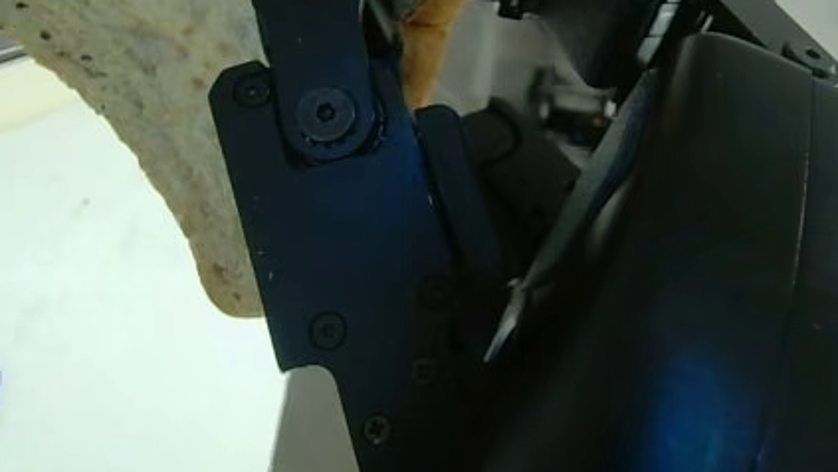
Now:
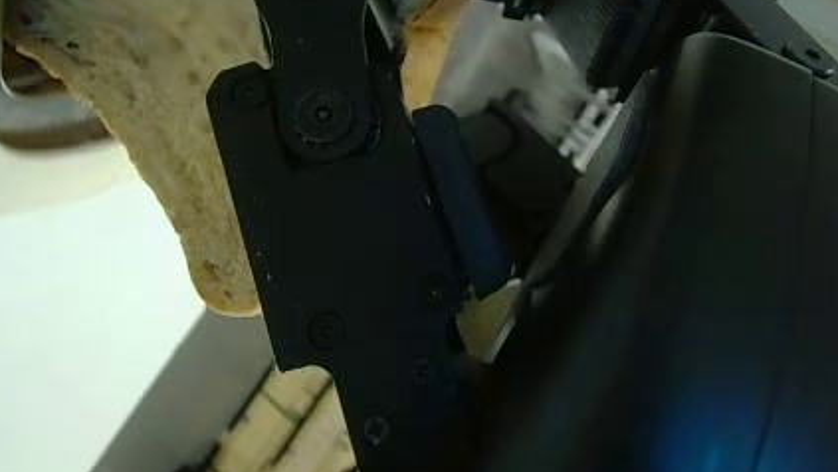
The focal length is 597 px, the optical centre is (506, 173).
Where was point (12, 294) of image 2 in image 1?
[103, 361]
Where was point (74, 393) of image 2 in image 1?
[209, 445]
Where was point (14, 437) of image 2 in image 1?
out of view
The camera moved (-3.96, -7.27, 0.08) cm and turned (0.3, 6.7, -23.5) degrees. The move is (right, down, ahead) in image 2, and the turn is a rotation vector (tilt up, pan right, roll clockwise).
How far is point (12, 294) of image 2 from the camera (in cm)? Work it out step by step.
Match in image 1: (103, 361)
Lens distortion: small
With the camera's turn undone = (103, 361) rotated by (-0.3, -6.7, 23.5) degrees = (-55, 174)
Parallax in y = 174 - 294 = -120 px
Pixels from centre = 174 - 173 = 1 px
Depth = (focal length * move down - pixels from centre * move ahead) / parallax = (597 * (-7.27) - 1 * 0.08) / (-120) = (-4340.19 - 0.08) / (-120) = -4340.27 / (-120) = 36.2 cm
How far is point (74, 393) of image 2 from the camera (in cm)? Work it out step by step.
Match in image 1: (209, 445)
Lens distortion: small
With the camera's turn undone = (209, 445) rotated by (-0.3, -6.7, 23.5) degrees = (23, 303)
Parallax in y = 303 - 393 = -90 px
Pixels from centre = 303 - 173 = 130 px
Depth = (focal length * move down - pixels from centre * move ahead) / parallax = (597 * (-7.27) - 130 * 0.08) / (-90) = (-4340.19 - 10.4) / (-90) = -4350.59 / (-90) = 48.3 cm
